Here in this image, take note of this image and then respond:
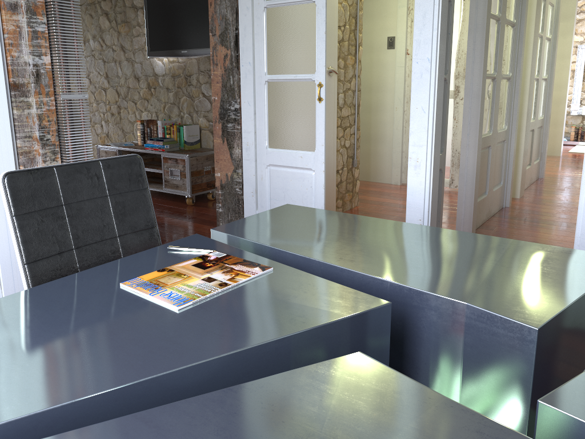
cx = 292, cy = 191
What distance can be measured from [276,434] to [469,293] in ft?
2.07

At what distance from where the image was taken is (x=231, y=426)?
71 cm

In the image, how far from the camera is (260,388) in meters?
0.79

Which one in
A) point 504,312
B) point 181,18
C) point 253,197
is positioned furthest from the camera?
point 181,18

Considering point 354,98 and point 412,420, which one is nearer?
point 412,420

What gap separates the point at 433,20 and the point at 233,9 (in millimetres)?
1315

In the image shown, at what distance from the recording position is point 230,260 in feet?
4.45

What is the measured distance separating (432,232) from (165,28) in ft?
13.8

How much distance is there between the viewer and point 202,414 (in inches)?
28.8

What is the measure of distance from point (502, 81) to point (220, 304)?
4675mm

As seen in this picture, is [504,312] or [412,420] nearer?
[412,420]

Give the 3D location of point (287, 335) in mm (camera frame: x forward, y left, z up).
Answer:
(962, 10, -275)

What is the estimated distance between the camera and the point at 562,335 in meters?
1.08

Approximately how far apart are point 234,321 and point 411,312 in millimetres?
438

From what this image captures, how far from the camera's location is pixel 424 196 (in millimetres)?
2633

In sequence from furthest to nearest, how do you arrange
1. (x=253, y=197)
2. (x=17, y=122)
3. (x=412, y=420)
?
(x=253, y=197) → (x=17, y=122) → (x=412, y=420)

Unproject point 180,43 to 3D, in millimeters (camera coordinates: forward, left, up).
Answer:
(4966, 1102, 1447)

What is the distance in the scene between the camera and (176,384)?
33.7 inches

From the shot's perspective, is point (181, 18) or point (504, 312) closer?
point (504, 312)

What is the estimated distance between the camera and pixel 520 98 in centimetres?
489

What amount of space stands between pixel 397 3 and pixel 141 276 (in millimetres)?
4961

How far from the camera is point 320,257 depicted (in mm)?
1394

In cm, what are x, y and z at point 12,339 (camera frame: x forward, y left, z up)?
(95, 53, -28)
